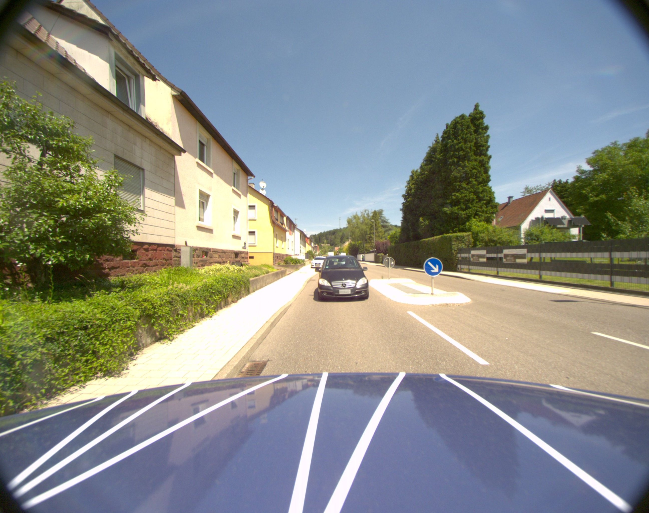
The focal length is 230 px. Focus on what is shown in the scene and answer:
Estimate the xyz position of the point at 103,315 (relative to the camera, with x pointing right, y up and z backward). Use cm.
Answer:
(-299, -76, -306)

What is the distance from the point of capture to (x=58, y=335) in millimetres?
2469

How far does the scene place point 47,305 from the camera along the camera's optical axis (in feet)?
12.5

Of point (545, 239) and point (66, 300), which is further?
point (545, 239)

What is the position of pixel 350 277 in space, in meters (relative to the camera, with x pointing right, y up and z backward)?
(0.92, -0.69, -8.49)

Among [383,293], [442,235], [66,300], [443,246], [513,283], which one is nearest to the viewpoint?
[66,300]

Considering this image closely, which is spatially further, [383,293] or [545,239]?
[545,239]

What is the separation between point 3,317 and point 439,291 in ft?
38.2

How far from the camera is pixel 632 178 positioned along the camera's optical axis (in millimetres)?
27103

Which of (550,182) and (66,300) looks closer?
(66,300)

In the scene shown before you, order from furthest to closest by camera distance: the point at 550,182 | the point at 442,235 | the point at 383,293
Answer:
1. the point at 550,182
2. the point at 442,235
3. the point at 383,293

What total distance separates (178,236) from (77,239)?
5495mm

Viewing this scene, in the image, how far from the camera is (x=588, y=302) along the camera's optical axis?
7.02m

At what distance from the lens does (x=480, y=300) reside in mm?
8031

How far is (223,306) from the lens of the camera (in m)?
6.31

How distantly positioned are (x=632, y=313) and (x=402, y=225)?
25.3 meters

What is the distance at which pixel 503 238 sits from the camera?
15.1m

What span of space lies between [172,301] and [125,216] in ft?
6.41

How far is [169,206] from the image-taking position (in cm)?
832

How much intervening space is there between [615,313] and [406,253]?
21.0 meters

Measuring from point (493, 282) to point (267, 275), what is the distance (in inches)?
467

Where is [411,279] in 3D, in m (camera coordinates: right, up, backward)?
(5.65, -1.34, -14.97)

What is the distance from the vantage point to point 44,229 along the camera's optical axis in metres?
3.41
